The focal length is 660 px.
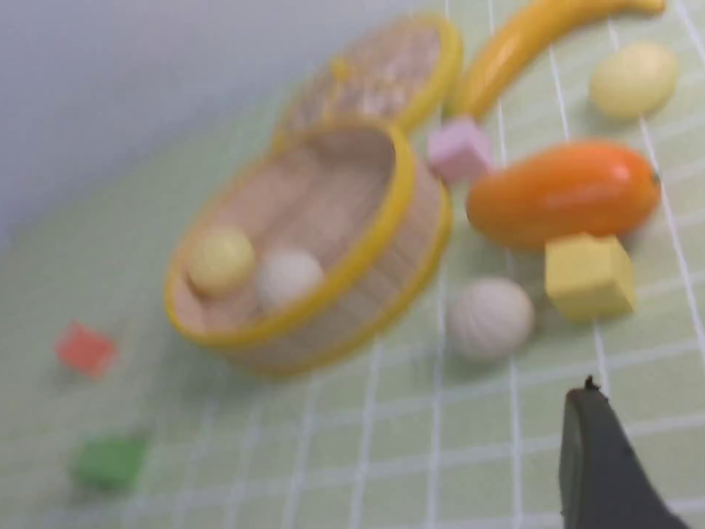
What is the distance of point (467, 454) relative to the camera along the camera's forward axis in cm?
34.9

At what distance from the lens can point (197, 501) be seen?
0.464 m

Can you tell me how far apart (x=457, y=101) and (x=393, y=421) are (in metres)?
0.238

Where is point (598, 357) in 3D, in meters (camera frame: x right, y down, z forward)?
(0.125, 0.047, 0.331)

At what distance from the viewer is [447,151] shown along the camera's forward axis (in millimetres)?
447

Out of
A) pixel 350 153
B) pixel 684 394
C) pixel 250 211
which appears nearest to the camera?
pixel 684 394

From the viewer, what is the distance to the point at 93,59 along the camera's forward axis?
0.805 m

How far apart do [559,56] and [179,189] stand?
446 mm

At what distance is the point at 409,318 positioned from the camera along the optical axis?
1.405 ft

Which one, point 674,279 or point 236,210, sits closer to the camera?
point 674,279

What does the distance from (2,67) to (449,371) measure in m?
0.705

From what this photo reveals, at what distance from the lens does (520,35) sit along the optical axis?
18.94 inches

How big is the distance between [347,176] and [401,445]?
8.76 inches

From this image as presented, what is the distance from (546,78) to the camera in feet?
1.567

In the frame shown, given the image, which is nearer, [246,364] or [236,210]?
[246,364]

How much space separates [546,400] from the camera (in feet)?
1.102

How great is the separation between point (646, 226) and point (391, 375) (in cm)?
17.3

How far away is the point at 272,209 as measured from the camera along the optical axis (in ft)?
1.854

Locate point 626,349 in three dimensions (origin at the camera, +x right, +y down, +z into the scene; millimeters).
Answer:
(136, 42, 323)

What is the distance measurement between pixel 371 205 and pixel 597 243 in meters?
0.187

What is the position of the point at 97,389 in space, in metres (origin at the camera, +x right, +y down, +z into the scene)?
(-0.234, 0.116, 0.632)

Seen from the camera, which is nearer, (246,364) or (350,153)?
(246,364)

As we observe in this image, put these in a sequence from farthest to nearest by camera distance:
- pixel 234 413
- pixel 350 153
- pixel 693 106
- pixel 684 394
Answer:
pixel 350 153, pixel 234 413, pixel 693 106, pixel 684 394
